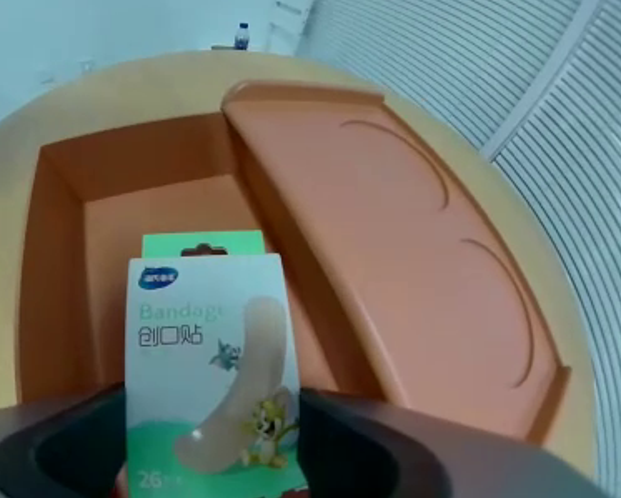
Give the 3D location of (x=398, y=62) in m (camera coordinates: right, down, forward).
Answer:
(0.351, -0.646, 0.825)

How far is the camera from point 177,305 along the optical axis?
0.081 meters

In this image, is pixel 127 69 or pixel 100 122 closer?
pixel 100 122

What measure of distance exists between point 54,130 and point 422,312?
0.347 meters

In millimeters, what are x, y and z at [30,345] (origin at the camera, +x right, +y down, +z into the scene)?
(-111, 40, 56)

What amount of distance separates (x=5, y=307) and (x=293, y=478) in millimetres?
192

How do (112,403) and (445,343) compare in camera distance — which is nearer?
(112,403)

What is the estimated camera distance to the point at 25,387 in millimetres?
46

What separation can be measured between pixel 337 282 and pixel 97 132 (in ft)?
0.527

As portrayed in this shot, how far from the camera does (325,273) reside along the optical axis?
112 millimetres

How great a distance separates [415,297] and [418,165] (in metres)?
0.107

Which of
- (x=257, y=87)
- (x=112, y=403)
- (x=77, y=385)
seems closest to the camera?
(x=112, y=403)

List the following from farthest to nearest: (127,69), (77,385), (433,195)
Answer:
(127,69), (433,195), (77,385)

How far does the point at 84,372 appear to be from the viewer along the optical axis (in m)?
0.087

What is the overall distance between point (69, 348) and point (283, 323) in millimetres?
111

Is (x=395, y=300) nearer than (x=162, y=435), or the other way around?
(x=162, y=435)

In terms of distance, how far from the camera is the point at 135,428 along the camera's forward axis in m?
0.057

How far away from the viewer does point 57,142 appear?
9.5 centimetres

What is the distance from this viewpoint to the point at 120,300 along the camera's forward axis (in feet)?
0.391

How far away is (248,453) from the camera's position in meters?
0.069

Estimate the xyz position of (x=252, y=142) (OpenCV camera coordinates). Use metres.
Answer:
(-0.030, -0.061, 0.136)

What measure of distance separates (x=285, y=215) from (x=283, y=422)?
0.094 m

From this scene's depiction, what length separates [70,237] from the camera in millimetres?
110
